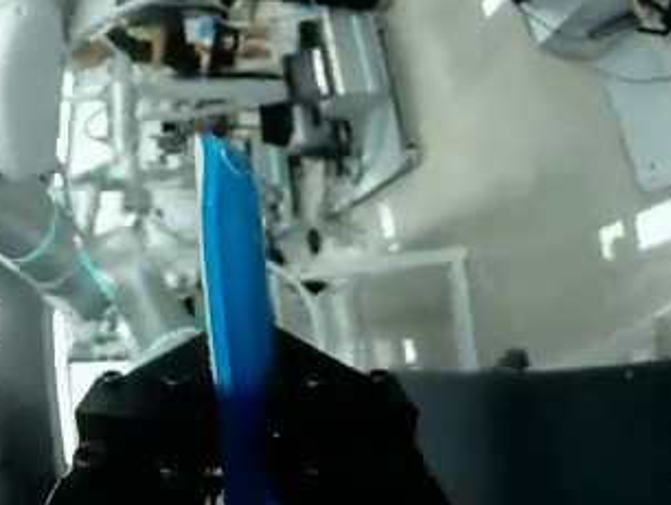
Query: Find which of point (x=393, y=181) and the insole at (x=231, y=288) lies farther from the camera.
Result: It's point (x=393, y=181).
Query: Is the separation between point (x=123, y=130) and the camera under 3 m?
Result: yes
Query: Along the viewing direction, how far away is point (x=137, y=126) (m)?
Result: Looks like 1.708 m.
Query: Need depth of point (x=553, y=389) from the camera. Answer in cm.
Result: Depth: 34.9 cm.
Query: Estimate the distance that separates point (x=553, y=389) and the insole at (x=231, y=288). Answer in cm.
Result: The distance is about 34.7 cm.
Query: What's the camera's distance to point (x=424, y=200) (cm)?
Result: Estimated at 179.6 cm.
